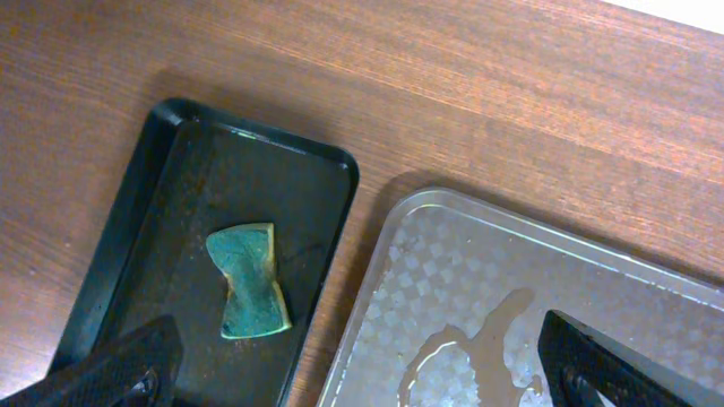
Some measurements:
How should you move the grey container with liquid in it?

Slowly, keeping it level

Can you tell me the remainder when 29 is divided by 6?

It is 5

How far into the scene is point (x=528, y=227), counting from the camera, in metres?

0.334

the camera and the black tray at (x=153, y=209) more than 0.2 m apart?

Yep

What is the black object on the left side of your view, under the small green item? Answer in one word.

Tray

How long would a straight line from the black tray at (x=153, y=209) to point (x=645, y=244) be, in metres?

0.458

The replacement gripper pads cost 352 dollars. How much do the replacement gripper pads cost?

352 dollars

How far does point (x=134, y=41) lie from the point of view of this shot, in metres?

0.363

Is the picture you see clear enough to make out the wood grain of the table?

Yes, the image is clear enough for the wood grain to show.

